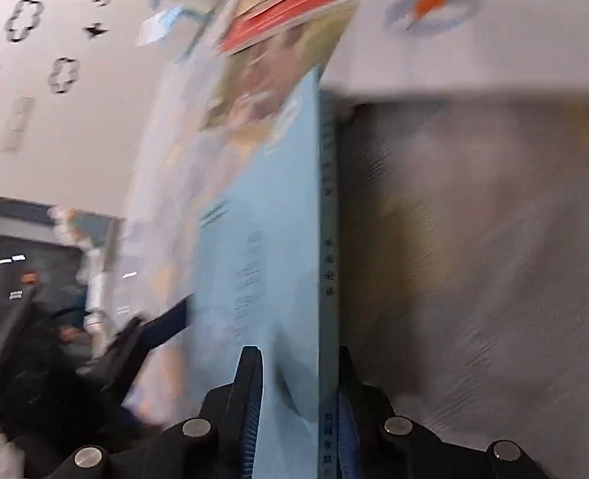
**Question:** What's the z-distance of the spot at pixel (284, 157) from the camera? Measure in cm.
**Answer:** 14.0 centimetres

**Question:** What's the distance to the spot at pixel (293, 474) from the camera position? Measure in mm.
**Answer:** 101 millimetres

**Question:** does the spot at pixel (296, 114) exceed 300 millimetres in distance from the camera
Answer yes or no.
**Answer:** No

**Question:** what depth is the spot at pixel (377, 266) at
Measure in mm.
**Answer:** 116 millimetres

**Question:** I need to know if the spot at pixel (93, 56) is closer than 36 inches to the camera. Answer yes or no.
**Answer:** No

